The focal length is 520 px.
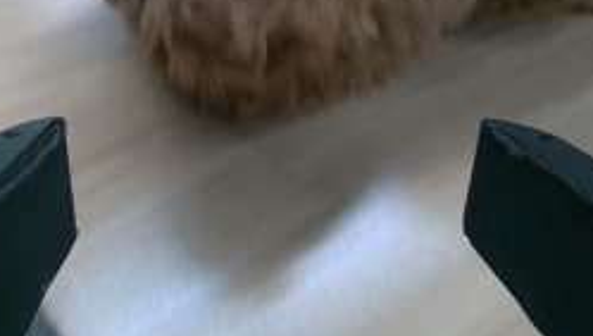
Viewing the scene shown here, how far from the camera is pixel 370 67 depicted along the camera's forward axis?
0.178 metres

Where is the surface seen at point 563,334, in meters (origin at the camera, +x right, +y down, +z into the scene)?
(0.040, 0.025, 0.085)

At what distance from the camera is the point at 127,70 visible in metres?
0.203

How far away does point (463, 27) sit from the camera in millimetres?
242

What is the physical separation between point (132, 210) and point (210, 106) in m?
0.053

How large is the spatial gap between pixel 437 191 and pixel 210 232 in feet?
0.272

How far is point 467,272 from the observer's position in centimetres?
17.8

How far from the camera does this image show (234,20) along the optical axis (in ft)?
0.495

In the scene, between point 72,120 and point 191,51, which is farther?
point 72,120

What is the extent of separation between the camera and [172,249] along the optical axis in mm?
166

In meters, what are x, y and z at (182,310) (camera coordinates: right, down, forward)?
(-0.035, 0.044, 0.156)

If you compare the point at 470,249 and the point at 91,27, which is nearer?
the point at 470,249

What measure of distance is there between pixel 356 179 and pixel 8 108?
0.440ft

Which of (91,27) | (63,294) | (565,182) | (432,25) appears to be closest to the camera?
(565,182)

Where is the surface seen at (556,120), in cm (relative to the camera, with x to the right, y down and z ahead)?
(10.3, -1.9, 21.9)

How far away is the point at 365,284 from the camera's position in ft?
0.557

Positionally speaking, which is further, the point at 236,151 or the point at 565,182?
the point at 236,151

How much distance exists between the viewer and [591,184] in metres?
0.082

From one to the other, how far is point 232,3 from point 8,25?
0.121 meters

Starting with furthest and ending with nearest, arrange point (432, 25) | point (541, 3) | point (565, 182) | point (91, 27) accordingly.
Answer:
1. point (541, 3)
2. point (91, 27)
3. point (432, 25)
4. point (565, 182)

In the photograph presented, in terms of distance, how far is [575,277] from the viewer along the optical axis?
0.082m

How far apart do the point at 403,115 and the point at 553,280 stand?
5.11 inches

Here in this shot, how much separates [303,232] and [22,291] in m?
0.109
